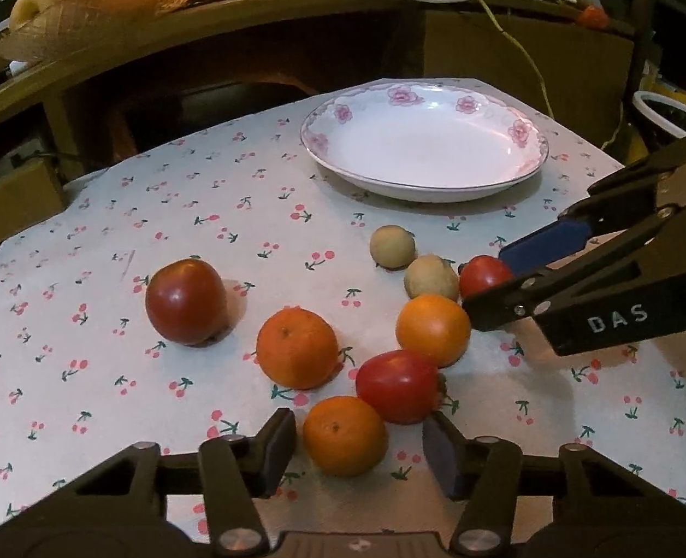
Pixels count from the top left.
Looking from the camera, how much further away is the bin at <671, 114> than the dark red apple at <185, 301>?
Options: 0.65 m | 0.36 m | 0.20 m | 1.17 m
0.36 m

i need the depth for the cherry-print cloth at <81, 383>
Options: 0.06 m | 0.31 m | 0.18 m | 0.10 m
0.18 m

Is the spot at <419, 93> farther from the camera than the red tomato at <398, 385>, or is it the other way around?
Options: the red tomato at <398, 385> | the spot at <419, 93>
the spot at <419, 93>

